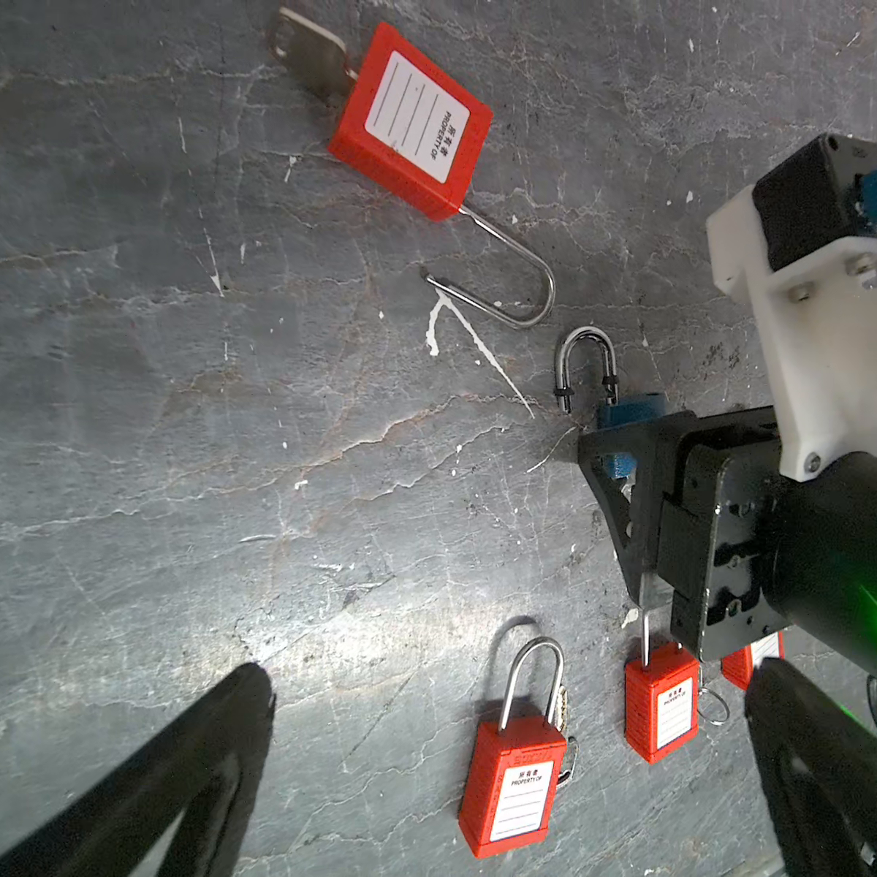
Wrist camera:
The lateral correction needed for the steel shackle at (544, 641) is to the right.
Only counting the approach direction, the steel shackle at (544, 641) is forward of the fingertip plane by 10.8 cm.
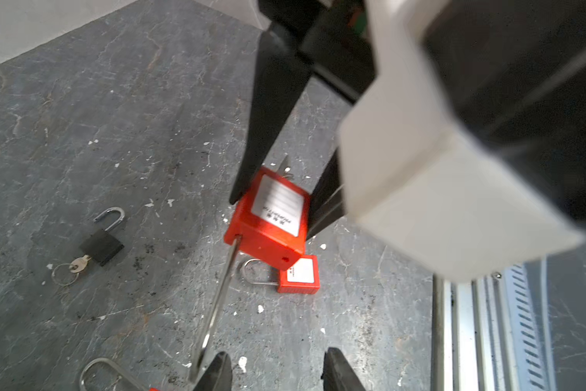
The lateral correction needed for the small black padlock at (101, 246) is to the left.
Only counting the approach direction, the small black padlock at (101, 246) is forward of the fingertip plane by 17.4 cm.
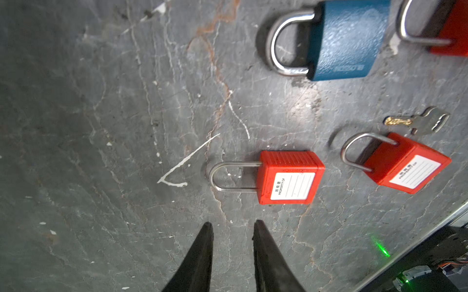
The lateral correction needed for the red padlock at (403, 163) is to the right.
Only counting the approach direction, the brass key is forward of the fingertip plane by 6.0 cm.
